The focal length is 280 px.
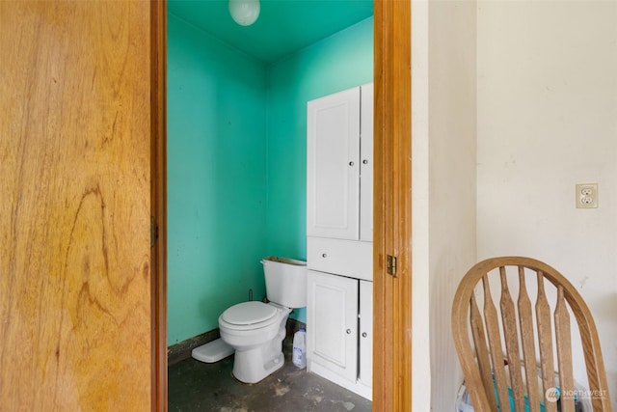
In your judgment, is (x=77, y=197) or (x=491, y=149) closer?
(x=77, y=197)

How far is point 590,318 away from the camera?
0.80 m

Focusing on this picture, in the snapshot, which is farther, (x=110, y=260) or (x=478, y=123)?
(x=478, y=123)

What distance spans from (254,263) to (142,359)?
199 cm

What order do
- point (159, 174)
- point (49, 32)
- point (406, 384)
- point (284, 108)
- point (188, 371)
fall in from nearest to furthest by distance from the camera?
point (49, 32) → point (159, 174) → point (406, 384) → point (188, 371) → point (284, 108)

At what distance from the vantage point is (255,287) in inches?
100

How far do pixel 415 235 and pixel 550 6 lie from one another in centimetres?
131

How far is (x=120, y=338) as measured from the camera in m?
0.53

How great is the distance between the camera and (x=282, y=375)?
1.87 m

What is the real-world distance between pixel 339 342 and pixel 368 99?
148 centimetres

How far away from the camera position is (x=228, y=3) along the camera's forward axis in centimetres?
172

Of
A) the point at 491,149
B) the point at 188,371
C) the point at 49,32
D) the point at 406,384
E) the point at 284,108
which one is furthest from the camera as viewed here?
the point at 284,108

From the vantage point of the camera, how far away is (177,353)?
2.00 m

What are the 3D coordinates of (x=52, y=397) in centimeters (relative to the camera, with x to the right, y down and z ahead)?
(-41, 31, 45)

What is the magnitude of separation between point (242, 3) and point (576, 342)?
7.52ft

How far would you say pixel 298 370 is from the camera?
1.94 meters

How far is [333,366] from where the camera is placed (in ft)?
5.81

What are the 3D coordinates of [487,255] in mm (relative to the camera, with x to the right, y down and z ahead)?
(903, 248, 1424)

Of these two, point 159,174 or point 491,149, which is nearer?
point 159,174

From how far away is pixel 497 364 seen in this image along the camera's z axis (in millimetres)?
754

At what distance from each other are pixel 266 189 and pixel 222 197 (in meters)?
0.48

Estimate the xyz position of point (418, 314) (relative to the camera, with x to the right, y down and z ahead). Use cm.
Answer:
(34, 33, 87)

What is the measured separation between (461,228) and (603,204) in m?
0.57
